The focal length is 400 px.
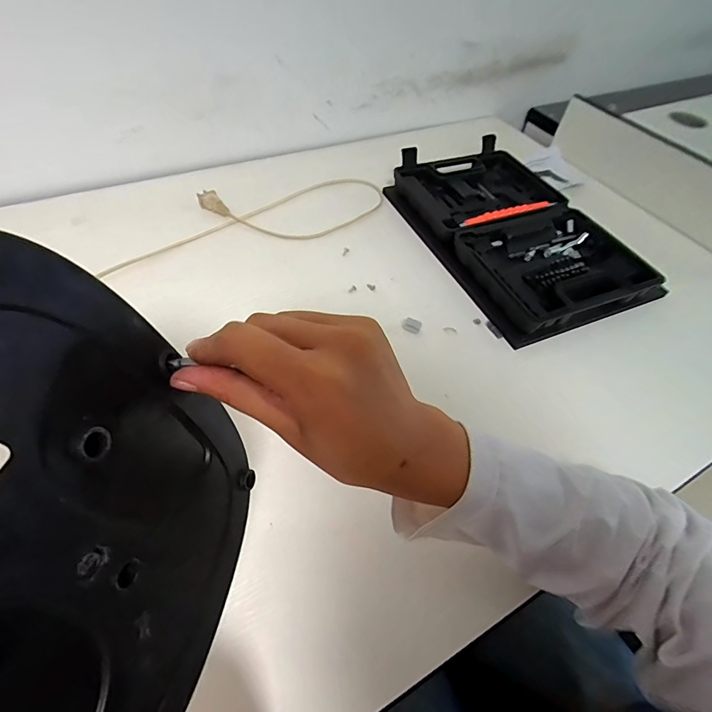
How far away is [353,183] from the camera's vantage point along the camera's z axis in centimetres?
63.1

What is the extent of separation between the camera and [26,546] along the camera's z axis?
125mm

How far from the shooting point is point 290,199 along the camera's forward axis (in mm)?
600

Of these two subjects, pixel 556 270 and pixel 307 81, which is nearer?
pixel 556 270

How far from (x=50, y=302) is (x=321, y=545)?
26.7 centimetres

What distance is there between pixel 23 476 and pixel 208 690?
209mm

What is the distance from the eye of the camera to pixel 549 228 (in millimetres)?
552

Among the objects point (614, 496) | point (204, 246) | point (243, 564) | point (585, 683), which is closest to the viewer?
point (614, 496)

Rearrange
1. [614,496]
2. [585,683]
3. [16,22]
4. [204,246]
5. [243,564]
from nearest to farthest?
[614,496], [243,564], [585,683], [204,246], [16,22]

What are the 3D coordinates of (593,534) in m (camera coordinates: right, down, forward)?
(0.141, 0.106, 0.236)

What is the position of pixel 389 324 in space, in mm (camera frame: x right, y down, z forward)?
(39, -37, 464)

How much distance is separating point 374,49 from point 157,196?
0.418 meters

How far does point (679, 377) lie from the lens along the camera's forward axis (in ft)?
2.392

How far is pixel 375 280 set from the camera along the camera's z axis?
1.641 feet

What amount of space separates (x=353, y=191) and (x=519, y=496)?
1.735ft

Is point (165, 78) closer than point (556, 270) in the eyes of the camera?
No

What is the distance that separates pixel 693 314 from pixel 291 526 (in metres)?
0.664

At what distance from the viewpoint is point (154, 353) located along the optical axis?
0.179 metres

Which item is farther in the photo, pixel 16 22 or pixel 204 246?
pixel 16 22

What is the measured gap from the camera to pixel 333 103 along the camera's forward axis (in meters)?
0.663

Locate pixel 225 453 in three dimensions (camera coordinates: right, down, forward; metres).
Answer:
(-0.076, 0.057, 0.230)

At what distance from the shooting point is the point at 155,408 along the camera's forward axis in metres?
0.181

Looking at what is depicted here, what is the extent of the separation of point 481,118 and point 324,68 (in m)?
0.368
